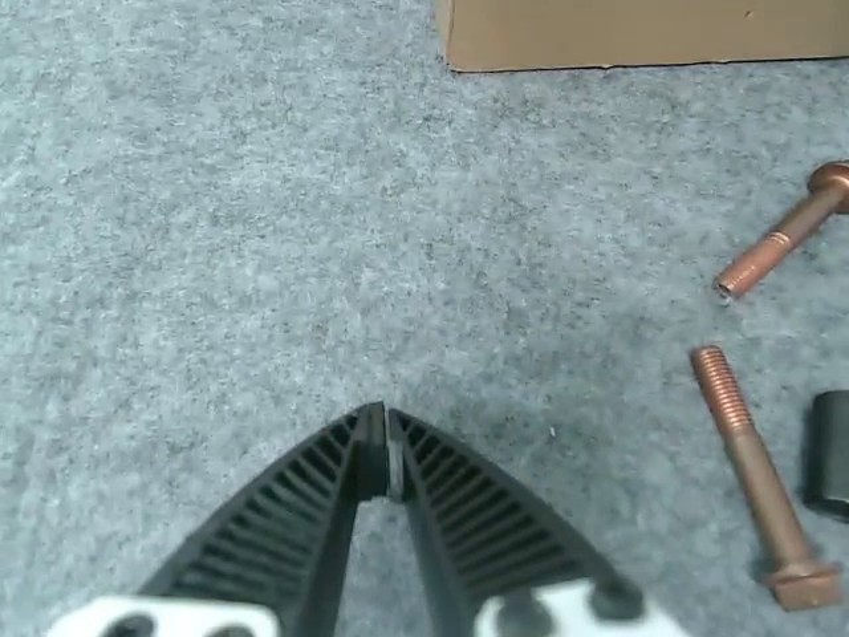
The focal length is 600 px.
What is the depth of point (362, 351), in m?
0.19
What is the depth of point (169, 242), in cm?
20.2
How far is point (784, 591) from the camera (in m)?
0.15
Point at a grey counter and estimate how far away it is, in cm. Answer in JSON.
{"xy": [200, 198], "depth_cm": 21.1}
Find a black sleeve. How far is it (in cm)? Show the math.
Position in the image: (831, 451)
Edges: (825, 392), (825, 512)
Span in pixels = 512 - 392 = 120 px
Real span ≈ 3.5 cm
Distance = focal length · real span / span in pixels = 600 · 3.5 / 120 = 17.5 cm
